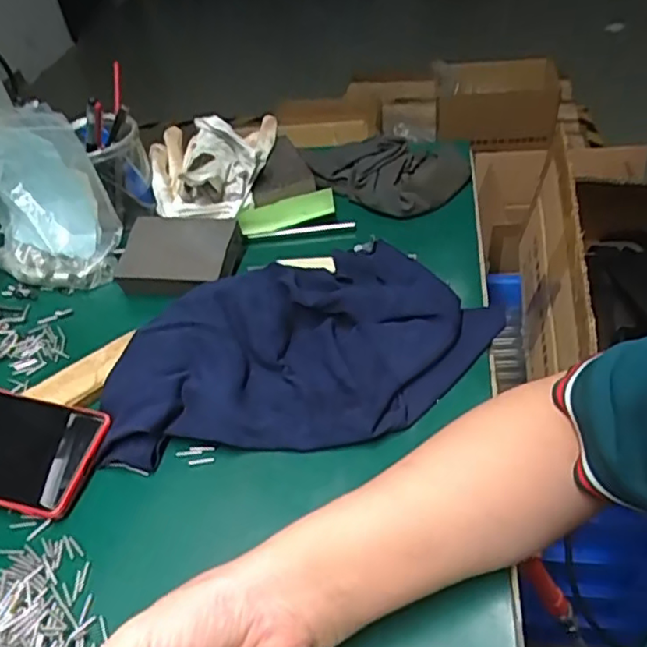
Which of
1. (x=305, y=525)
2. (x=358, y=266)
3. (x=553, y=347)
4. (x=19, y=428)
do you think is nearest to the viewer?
(x=305, y=525)

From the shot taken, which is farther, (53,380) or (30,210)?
(30,210)

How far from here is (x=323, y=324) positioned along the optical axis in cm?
46.6

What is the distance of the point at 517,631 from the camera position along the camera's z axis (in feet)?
1.039

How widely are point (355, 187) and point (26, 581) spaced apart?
1.411 feet

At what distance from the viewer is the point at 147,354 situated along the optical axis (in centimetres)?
45.9

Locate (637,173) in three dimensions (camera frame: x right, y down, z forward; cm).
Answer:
(52.2, -25.0, 102.3)

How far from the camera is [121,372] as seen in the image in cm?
45.6

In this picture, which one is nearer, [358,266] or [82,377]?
[82,377]

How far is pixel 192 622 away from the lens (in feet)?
0.860

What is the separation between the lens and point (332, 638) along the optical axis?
288 mm

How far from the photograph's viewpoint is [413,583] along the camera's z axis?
0.987ft

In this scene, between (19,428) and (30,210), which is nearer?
(19,428)

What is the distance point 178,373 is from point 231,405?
0.054m

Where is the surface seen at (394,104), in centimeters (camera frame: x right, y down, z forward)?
(25.0, -77.6, 218.3)

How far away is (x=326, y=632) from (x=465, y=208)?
0.408 m

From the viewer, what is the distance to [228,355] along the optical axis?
45.2 cm

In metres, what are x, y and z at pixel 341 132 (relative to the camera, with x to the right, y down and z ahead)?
(0.032, -0.329, 1.063)

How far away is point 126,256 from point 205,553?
292 mm

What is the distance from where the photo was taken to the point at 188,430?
415 millimetres

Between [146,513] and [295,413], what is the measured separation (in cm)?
11.5

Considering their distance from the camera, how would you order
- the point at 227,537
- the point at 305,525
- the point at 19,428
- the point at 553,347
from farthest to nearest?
the point at 553,347
the point at 19,428
the point at 227,537
the point at 305,525

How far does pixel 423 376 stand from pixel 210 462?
0.522 feet
